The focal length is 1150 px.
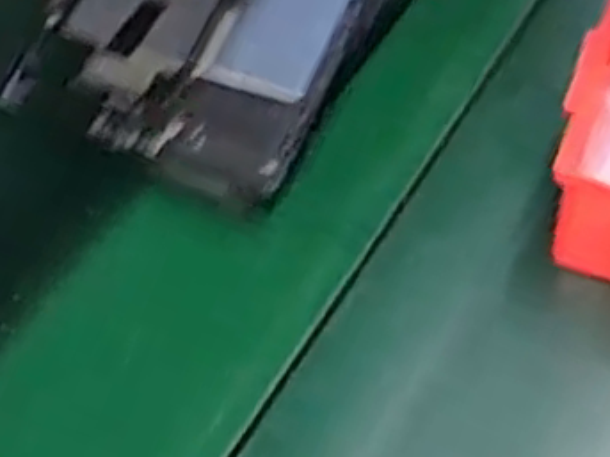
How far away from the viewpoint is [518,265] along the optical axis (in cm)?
50.3

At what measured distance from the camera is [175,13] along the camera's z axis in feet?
1.862

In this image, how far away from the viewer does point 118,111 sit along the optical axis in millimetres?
542

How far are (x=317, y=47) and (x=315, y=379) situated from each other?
0.525ft

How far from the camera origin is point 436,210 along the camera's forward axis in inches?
20.38

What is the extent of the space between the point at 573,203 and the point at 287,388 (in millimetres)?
135

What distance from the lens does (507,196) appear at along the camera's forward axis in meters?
0.528

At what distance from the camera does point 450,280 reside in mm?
494

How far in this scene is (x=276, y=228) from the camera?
0.521m

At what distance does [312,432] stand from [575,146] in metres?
0.153

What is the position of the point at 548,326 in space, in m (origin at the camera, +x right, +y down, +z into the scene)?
(0.101, 0.041, 0.478)

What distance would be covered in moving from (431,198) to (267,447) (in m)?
0.140

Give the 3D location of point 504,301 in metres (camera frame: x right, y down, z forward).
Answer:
(0.084, 0.031, 0.487)

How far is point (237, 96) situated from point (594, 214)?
0.567 ft

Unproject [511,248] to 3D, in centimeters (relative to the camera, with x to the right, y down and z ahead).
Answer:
(9.2, 0.9, 50.9)

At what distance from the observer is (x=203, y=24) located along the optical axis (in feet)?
1.852

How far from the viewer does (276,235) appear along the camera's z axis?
0.520 metres
